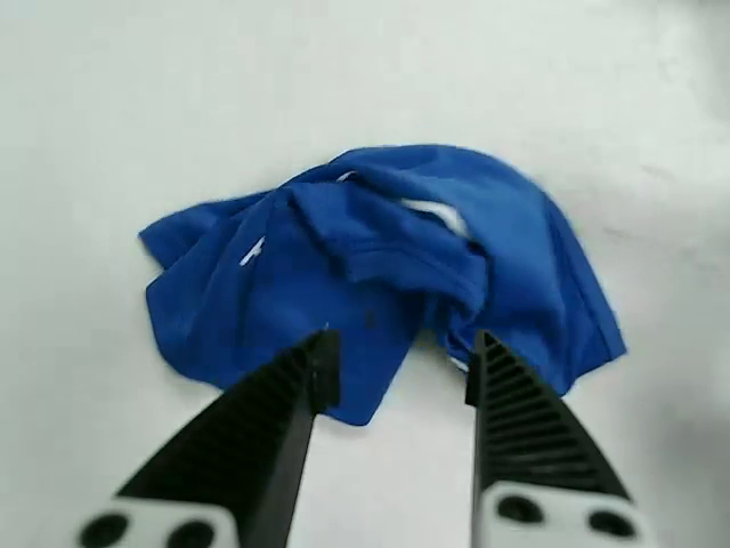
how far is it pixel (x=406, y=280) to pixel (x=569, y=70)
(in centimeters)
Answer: About 14.6 centimeters apart.
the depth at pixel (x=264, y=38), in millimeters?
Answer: Maybe 298 millimeters.
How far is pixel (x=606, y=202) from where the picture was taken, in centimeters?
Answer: Around 27.2 centimeters.
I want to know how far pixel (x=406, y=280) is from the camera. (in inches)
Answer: About 9.5 inches from the camera.
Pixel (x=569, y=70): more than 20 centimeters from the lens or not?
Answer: Yes
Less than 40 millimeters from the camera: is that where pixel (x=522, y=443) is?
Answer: No
